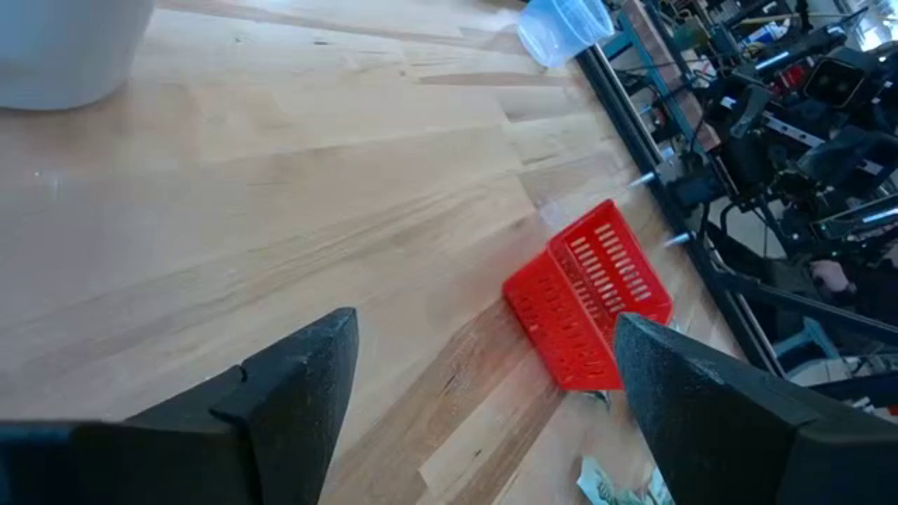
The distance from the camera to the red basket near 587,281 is 16.4 in.
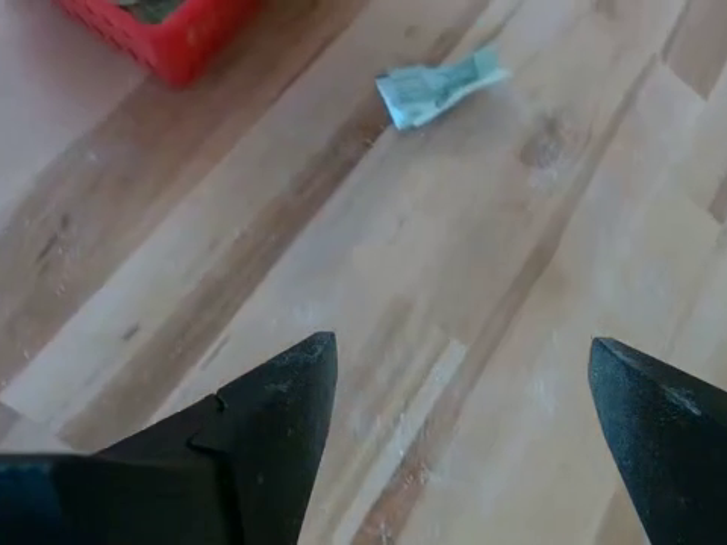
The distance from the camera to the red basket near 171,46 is 7.0 in.
